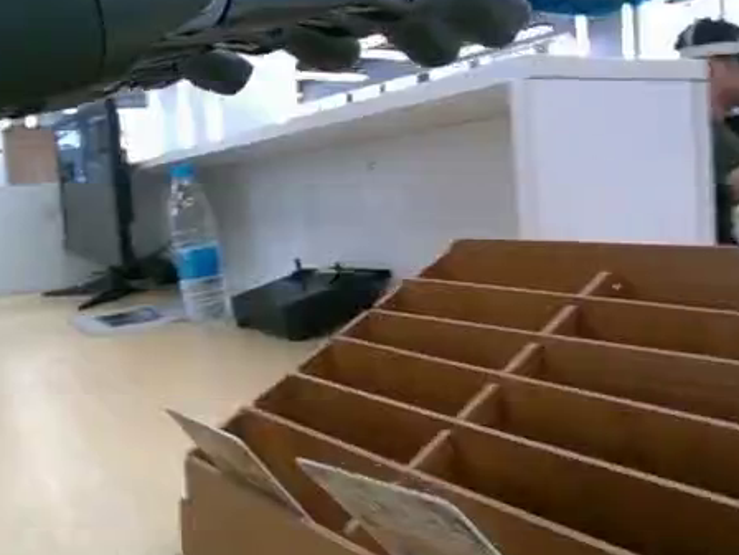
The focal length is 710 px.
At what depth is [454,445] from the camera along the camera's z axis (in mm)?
233

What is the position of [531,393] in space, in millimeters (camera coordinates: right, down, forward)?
(53, 38, 236)

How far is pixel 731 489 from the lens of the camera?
7.50 inches

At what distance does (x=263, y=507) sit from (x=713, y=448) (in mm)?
135

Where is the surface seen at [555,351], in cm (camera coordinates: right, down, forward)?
(6.5, 2.6, 25.3)

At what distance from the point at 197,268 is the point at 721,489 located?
0.88 metres

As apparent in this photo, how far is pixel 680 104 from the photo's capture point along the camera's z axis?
0.52 m

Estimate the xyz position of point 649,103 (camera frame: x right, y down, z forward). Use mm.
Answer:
(198, -124, 504)

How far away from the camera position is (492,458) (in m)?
0.22

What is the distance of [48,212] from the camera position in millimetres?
1559

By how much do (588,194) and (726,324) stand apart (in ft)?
0.86

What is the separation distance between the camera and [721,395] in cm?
21.2

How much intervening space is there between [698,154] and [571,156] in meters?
0.13

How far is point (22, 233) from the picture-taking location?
60.41 inches

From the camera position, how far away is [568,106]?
46.6 cm

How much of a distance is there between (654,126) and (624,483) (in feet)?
1.25

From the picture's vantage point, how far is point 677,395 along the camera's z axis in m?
0.22

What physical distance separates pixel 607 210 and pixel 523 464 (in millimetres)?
317
